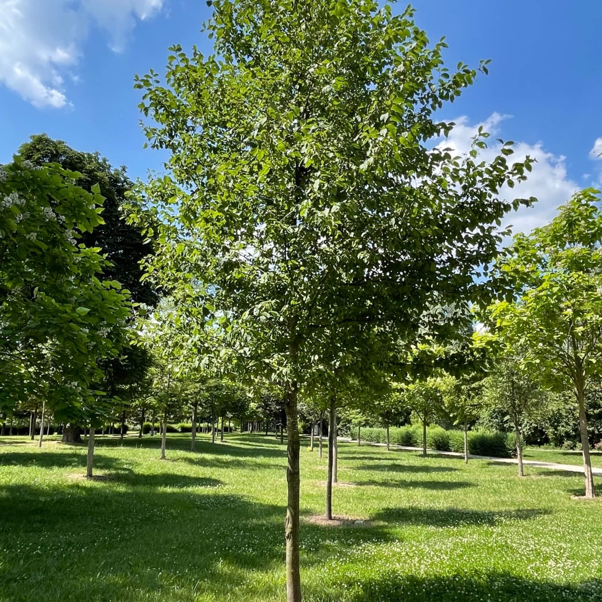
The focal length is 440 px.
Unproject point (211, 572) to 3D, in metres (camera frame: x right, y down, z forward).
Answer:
(-1.23, 3.73, 5.98)

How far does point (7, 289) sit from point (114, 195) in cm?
1746

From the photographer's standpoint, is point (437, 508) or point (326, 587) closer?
point (326, 587)

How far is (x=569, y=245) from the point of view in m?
12.4

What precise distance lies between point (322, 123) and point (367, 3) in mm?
1770

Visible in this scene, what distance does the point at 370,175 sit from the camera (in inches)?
152

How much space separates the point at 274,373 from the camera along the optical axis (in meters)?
4.04

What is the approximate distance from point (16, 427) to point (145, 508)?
49.1 metres

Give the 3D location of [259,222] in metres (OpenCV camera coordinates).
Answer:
(-0.43, -0.81, 4.52)

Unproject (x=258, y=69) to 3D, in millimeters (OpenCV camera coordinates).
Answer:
(-451, -2472, 4660)

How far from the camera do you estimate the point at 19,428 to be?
4994cm

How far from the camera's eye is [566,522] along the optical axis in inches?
358

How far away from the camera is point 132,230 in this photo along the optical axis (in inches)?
808

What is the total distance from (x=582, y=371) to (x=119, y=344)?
42.9ft

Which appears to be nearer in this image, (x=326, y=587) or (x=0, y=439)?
(x=326, y=587)

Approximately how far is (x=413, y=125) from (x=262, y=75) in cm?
169

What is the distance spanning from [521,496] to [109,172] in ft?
73.9

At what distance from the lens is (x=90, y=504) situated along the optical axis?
1021cm

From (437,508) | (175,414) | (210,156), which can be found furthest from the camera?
(175,414)

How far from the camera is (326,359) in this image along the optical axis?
14.3 feet

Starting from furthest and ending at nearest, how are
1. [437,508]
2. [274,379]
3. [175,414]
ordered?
[175,414]
[437,508]
[274,379]

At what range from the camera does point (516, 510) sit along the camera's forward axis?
35.7ft

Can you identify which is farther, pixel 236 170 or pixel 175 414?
pixel 175 414
